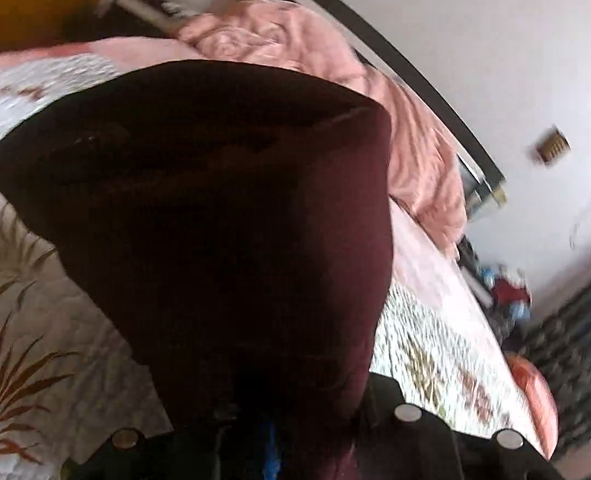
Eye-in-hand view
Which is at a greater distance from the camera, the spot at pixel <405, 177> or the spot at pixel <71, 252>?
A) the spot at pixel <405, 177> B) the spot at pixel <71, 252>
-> A
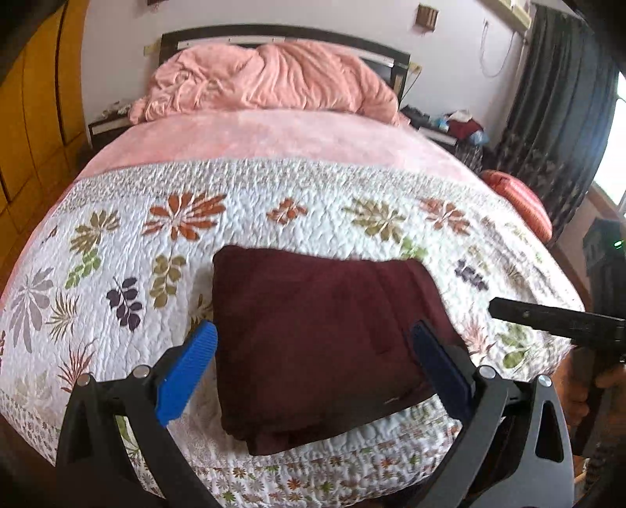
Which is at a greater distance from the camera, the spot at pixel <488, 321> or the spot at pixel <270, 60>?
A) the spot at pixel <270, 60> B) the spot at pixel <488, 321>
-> A
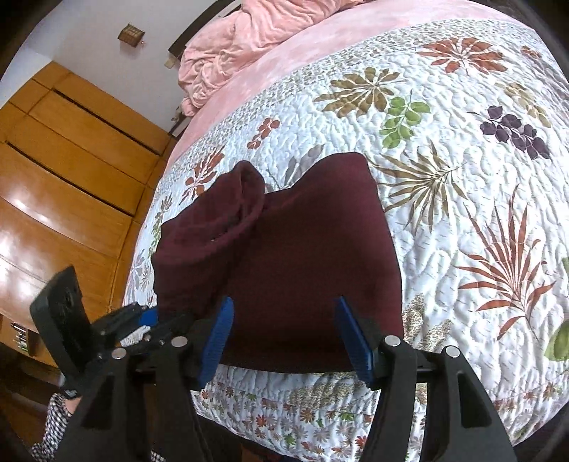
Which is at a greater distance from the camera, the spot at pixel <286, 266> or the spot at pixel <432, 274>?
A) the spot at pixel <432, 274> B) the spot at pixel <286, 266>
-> B
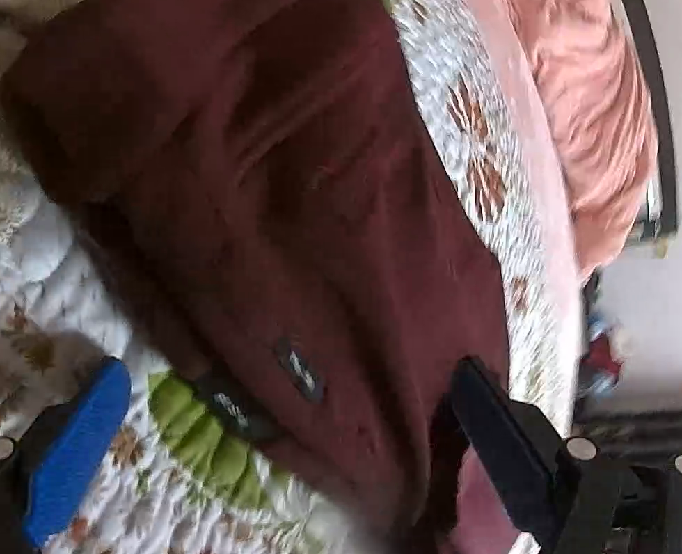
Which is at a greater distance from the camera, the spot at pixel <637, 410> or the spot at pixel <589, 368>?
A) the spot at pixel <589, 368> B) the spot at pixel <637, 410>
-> B
